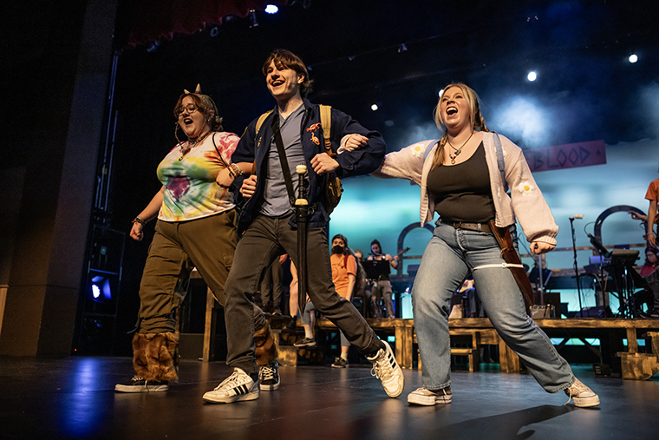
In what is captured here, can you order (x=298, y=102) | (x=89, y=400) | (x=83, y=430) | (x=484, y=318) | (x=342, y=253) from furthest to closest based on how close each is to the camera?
1. (x=342, y=253)
2. (x=484, y=318)
3. (x=298, y=102)
4. (x=89, y=400)
5. (x=83, y=430)

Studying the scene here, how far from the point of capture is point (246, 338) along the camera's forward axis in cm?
251

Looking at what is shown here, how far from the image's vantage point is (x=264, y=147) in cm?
264

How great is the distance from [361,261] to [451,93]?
634 centimetres

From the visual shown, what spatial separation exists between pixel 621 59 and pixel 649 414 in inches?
386

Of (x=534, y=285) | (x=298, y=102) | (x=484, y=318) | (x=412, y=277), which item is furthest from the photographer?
(x=412, y=277)

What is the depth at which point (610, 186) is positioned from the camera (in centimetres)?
1130

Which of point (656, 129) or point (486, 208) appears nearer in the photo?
point (486, 208)

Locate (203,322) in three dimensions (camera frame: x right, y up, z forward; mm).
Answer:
(-2008, -1628, 7926)

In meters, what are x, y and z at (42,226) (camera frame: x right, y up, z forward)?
(-3.79, -0.09, 6.58)

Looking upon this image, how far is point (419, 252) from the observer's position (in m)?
13.1

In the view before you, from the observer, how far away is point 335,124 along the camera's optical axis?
270 cm

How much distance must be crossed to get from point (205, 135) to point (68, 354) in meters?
5.01

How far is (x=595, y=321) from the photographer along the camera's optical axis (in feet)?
17.2

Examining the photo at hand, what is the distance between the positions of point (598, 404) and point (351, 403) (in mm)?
1246

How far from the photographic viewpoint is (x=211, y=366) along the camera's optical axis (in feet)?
17.5

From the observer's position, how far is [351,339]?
8.51 feet

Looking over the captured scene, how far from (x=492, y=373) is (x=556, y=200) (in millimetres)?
7673

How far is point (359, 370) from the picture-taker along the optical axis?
5523 mm

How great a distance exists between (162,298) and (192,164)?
0.80 metres

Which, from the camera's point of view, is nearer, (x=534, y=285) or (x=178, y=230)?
(x=178, y=230)

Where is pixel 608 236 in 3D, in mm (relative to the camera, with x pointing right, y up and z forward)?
(6380, -377, 11398)

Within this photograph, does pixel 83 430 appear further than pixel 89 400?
No
